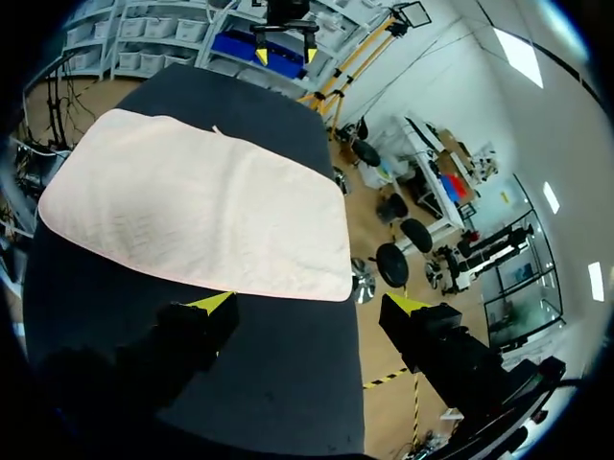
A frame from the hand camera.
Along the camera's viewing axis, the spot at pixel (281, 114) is 59.8 centimeters out.
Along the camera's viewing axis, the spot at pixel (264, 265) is 33.9 centimeters out.
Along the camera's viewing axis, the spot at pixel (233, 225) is 34.2 centimeters out.
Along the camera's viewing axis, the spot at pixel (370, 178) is 193.5 centimeters out.
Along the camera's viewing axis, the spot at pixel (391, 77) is 159.4 centimeters out.
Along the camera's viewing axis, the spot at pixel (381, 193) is 215.5 centimeters out.
